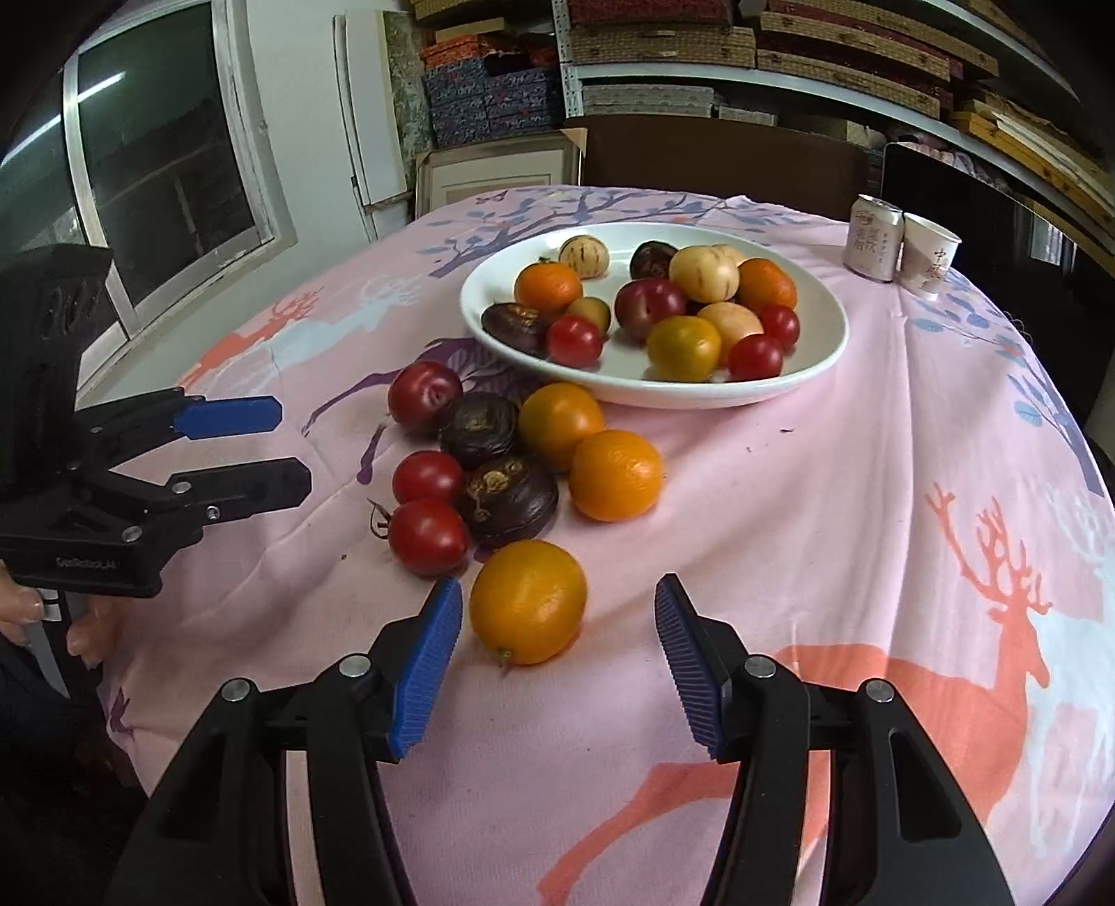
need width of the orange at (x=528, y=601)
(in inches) ~1.4 inches
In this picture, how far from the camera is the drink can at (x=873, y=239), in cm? ~31.0 centimetres
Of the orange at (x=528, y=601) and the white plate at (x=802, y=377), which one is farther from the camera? the white plate
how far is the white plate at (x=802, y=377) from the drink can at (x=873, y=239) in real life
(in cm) ~32.6 centimetres
